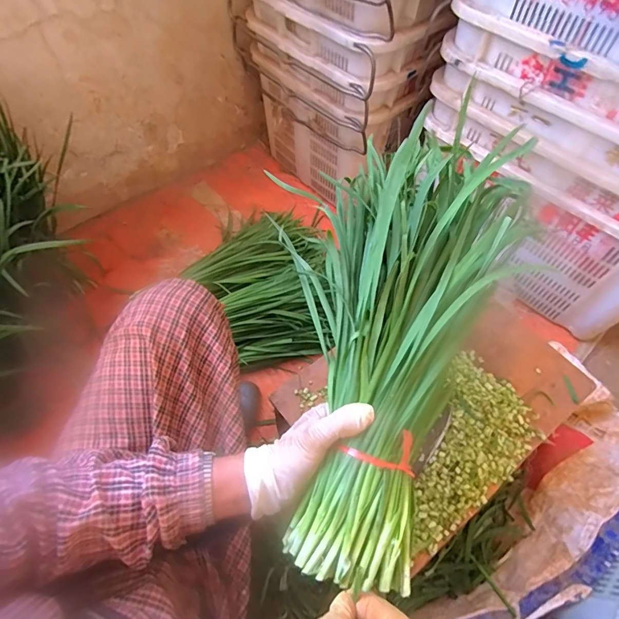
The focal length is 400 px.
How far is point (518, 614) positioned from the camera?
0.611 m

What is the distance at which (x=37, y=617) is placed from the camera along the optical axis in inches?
11.16

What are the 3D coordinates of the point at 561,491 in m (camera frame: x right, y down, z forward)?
(0.480, 0.346, 0.762)

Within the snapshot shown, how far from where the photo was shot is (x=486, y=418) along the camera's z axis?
62.3 centimetres

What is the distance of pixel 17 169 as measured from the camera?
0.705 metres

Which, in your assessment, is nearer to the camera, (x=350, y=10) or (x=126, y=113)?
(x=350, y=10)

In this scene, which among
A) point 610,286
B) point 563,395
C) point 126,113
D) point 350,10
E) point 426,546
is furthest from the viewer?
point 126,113

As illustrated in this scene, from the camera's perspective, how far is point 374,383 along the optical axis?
0.371 m

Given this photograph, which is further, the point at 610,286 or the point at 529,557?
the point at 610,286

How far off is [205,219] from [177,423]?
0.810 m

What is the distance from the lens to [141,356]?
1.525ft

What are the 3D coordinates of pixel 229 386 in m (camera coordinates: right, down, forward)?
(-0.102, 0.098, 0.507)

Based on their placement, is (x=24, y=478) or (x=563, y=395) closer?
(x=24, y=478)

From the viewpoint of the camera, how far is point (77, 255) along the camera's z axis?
3.103 ft

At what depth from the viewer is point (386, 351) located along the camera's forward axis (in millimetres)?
373

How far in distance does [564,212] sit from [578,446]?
495 mm

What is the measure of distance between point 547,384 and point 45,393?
0.939m

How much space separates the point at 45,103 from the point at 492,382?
1.039 meters

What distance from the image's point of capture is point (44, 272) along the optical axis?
33.71 inches

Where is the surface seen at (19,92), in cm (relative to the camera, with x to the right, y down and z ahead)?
(-57.2, -42.7, 79.0)

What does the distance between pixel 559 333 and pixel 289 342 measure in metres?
0.717

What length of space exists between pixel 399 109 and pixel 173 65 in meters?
0.578

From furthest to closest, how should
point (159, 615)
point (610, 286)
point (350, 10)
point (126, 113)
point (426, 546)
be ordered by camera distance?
point (126, 113)
point (610, 286)
point (350, 10)
point (426, 546)
point (159, 615)
